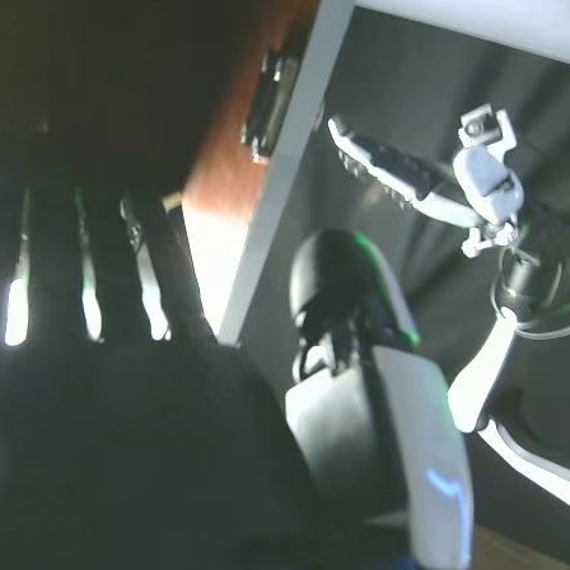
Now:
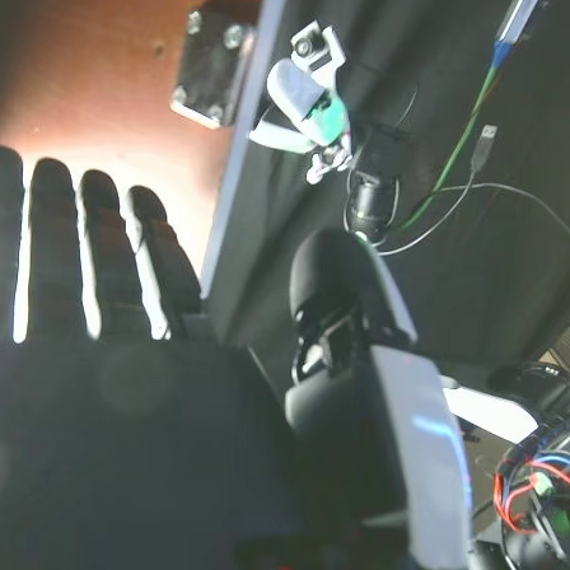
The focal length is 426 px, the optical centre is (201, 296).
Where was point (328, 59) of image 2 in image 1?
[498, 139]
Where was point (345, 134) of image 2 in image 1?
[515, 213]
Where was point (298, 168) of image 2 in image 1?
[442, 238]
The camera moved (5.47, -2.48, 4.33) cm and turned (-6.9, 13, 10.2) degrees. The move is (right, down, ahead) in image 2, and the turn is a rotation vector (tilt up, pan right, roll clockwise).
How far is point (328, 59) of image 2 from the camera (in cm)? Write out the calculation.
Same point in image 1: (498, 139)
Lens distortion: too large to triangulate
Depth by eye ≈ 54.3 cm
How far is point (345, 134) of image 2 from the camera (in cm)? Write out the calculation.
Same point in image 1: (515, 213)
Lens distortion: too large to triangulate
Depth by eye ≈ 47.8 cm
